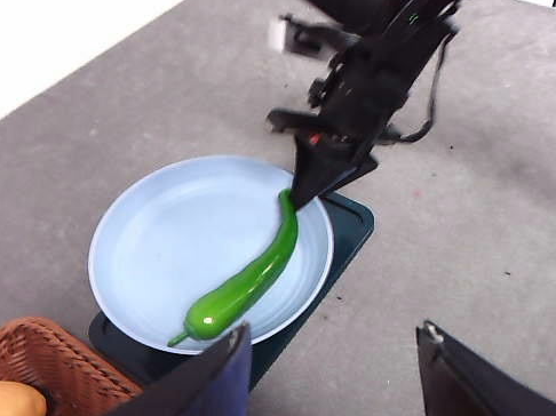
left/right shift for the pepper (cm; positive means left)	10
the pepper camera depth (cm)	44
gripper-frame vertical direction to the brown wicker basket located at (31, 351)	down
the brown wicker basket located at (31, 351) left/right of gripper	left
